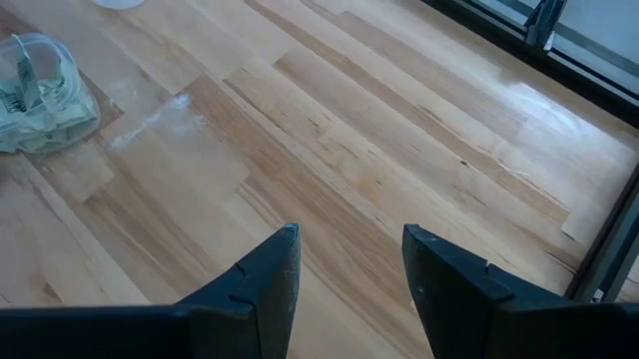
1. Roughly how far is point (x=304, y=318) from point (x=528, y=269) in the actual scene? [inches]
They're about 7.2 inches apart.
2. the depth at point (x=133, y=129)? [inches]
11.9 inches, roughly.
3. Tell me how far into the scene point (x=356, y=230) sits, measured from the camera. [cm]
Looks like 26.9 centimetres.
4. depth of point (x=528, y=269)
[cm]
The camera is 25.9 centimetres from point (x=528, y=269).
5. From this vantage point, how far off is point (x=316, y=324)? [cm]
Roughly 24.2 centimetres from the viewpoint.
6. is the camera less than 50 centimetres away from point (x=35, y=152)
yes
